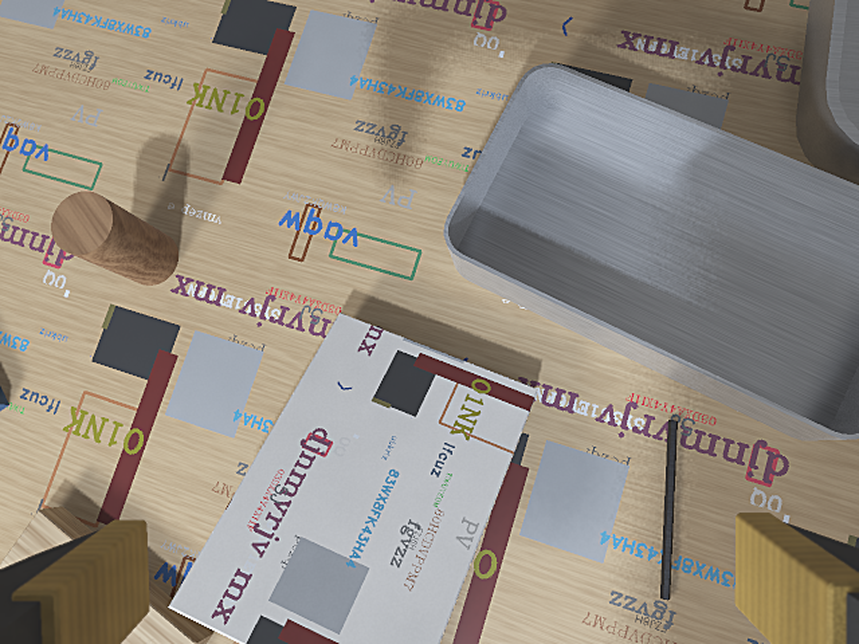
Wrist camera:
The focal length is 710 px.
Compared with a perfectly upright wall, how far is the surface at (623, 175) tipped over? 90 deg
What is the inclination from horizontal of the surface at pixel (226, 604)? 22 deg
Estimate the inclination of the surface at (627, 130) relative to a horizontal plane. 90 deg
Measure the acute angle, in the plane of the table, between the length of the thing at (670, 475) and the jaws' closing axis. 84 deg
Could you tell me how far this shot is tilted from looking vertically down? 13 deg
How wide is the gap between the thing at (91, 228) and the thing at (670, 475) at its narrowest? 21.3cm
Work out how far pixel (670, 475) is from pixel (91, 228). 23.2cm
